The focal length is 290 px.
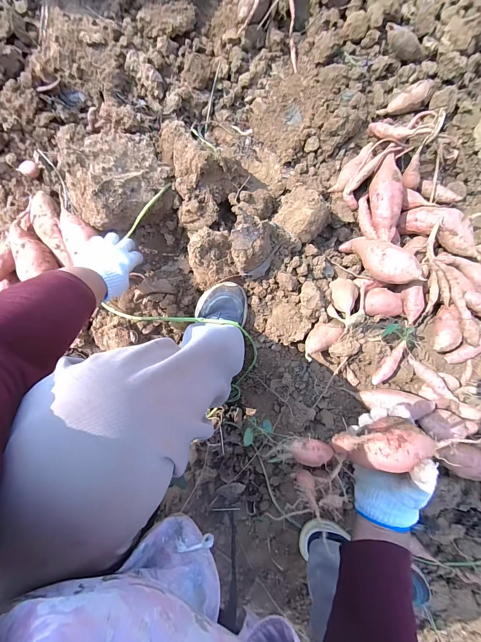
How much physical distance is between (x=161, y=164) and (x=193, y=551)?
62.1cm

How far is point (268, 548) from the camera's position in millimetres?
645

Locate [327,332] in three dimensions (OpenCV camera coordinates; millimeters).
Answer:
(175, 23, 580)

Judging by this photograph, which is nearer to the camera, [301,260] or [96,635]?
[96,635]

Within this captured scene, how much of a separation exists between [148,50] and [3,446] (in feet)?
2.794

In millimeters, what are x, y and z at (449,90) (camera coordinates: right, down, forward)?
(469, -516, 649)

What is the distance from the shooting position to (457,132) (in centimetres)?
68.9

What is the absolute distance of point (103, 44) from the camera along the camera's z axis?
639 mm

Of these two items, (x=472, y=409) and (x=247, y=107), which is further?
(x=247, y=107)

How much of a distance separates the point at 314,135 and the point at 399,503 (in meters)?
0.738

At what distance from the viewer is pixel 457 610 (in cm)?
65.7

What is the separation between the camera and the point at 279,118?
0.710m

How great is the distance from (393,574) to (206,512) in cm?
40.8

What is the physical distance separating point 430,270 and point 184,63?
2.450 ft

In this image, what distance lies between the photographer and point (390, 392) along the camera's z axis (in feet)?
1.915

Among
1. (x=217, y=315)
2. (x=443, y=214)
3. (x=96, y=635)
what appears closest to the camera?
(x=96, y=635)

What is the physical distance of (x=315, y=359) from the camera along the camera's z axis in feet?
2.105

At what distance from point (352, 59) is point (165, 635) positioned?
0.979m

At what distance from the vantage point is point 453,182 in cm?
72.1

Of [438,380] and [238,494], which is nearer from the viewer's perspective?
[438,380]

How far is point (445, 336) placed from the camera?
24.38 inches

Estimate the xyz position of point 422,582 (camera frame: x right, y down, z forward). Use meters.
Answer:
(0.364, 0.522, 0.578)

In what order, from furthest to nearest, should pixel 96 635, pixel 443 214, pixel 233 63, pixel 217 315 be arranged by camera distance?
pixel 233 63 > pixel 443 214 > pixel 217 315 > pixel 96 635
